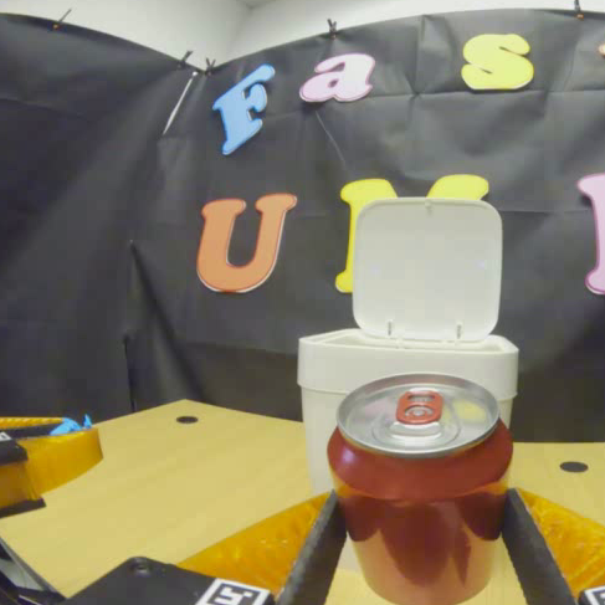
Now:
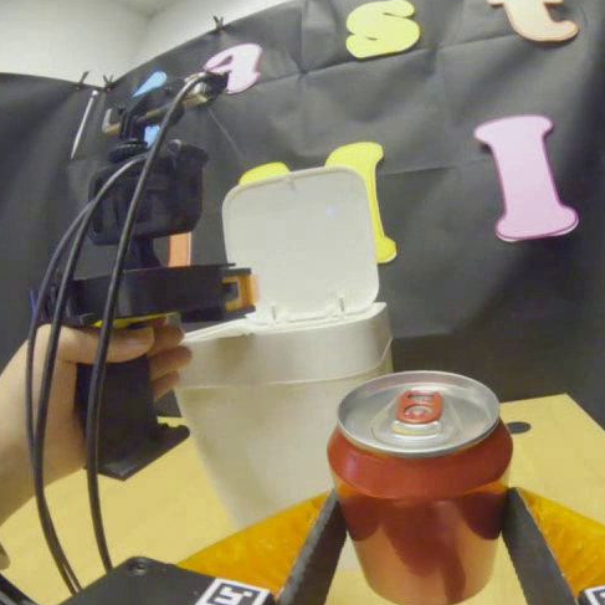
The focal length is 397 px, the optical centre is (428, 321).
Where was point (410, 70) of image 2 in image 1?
[521, 109]
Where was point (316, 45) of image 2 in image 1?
[431, 68]
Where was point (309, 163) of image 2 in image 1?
[416, 186]
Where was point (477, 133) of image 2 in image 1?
[580, 184]
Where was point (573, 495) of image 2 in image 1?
out of view
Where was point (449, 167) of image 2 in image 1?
[549, 213]
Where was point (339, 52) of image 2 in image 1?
[454, 80]
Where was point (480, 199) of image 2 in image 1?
[575, 249]
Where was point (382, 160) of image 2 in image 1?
[486, 196]
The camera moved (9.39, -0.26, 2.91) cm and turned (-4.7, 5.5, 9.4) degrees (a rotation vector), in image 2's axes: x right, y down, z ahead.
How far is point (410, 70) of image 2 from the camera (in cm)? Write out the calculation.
Match in image 1: (521, 109)
Lens distortion: too large to triangulate
Depth: about 77.0 cm
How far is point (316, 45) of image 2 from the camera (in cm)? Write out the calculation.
Match in image 1: (431, 68)
Lens distortion: too large to triangulate
Depth: about 78.1 cm
